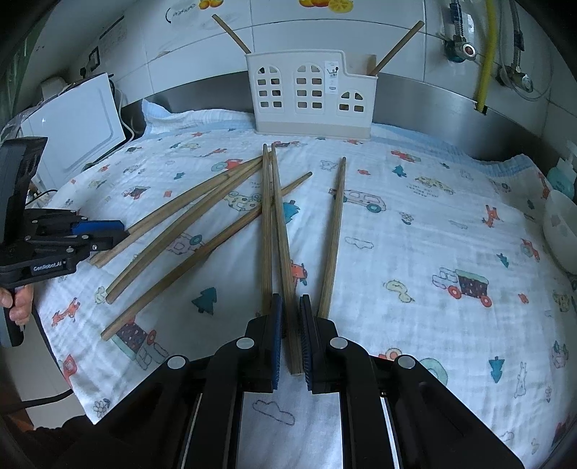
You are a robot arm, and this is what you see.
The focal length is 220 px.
The camera sees pixel (413, 136) at a depth of 0.315m.
Seen from the camera, pixel (435, 274) lies at a depth of 0.133m.
From the viewpoint of this photo, pixel (437, 131) is 0.301m away.
